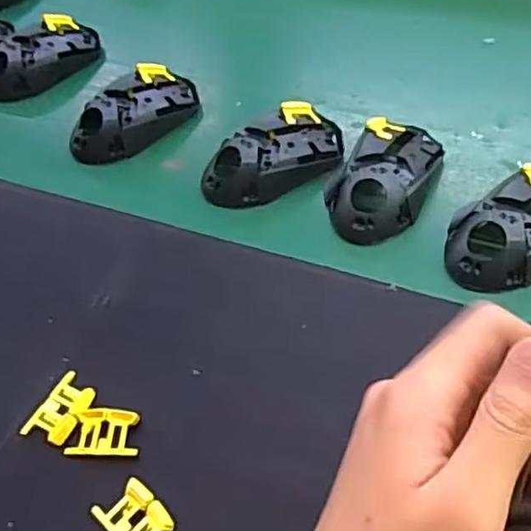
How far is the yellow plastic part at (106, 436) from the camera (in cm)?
38.9
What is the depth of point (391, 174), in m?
0.481
